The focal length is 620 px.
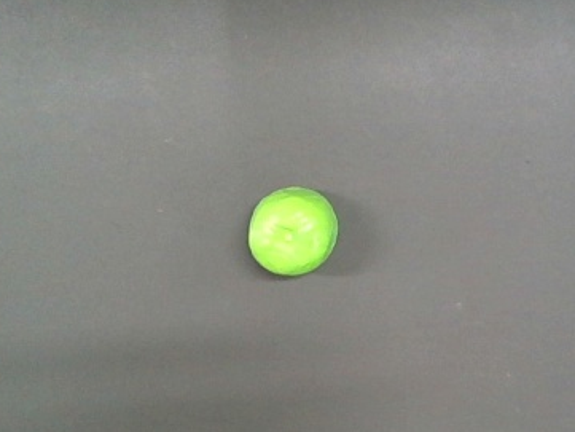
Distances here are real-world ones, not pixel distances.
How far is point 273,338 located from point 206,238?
0.372 feet

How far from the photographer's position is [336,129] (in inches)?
22.10

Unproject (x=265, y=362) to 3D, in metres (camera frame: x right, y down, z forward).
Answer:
(-0.021, 0.142, 0.591)

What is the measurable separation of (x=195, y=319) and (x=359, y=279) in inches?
6.33

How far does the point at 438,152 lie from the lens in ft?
1.813

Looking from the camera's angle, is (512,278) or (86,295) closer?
(512,278)

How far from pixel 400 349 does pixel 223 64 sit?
1.005ft

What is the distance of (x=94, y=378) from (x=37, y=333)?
0.225 ft

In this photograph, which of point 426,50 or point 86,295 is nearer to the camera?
point 426,50

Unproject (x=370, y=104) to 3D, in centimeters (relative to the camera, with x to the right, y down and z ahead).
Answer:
(7.5, -9.8, 55.6)

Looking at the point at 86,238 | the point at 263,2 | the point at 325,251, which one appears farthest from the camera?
the point at 86,238

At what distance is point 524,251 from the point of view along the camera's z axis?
0.552 meters

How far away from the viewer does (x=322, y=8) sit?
553 mm

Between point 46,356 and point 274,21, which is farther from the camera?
point 46,356

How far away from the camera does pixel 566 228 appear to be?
54.5 cm

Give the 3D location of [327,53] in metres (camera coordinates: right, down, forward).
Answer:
(0.037, -0.142, 0.556)

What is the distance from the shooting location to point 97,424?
61.7 cm

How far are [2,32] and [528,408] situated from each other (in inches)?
23.36

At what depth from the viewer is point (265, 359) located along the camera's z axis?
0.590m

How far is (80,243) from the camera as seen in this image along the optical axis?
59.9cm

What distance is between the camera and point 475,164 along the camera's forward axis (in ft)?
1.804

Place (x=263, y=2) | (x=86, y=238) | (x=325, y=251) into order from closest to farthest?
(x=325, y=251) < (x=263, y=2) < (x=86, y=238)

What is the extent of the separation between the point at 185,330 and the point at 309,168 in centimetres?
19.5
